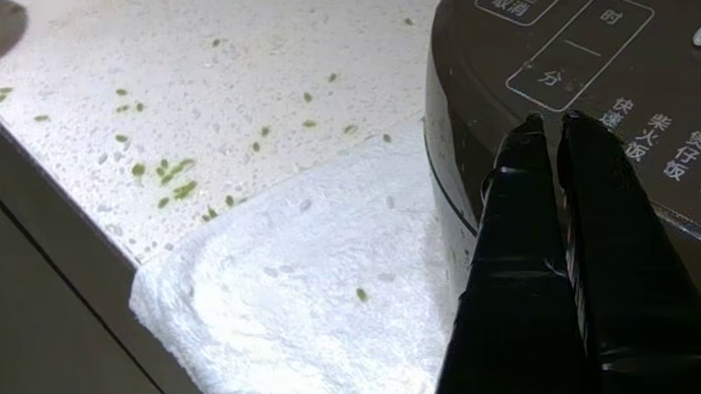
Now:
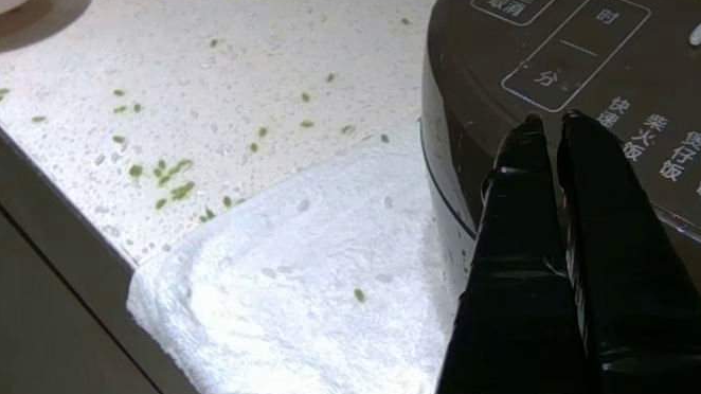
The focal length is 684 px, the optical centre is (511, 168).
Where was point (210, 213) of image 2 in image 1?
[212, 212]
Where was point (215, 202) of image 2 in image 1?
[217, 202]
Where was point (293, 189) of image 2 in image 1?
[296, 188]
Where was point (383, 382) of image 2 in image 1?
[385, 381]
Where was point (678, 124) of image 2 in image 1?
[681, 124]
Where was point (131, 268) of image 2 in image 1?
[134, 267]
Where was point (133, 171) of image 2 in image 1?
[136, 170]
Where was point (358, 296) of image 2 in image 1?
[360, 295]
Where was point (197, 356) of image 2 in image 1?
[199, 355]
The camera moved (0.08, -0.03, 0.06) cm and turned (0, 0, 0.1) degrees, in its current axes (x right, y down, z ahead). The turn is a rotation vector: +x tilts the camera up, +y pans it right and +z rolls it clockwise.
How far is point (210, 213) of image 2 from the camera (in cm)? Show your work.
In image 1: (212, 212)
Lens distortion: small
Without the rotation = (212, 212) rotated by (0, 0, -0.1) degrees = (212, 213)
Parallax in x = 212 − 210 = 2 px, too small to triangulate
Estimated depth ≈ 40.1 cm
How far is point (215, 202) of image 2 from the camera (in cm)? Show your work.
In image 1: (217, 202)
Lens distortion: small
Without the rotation = (217, 202) rotated by (0, 0, -0.1) degrees = (217, 203)
Parallax in x = 217 − 215 = 2 px, too small to triangulate
Estimated depth ≈ 40.7 cm
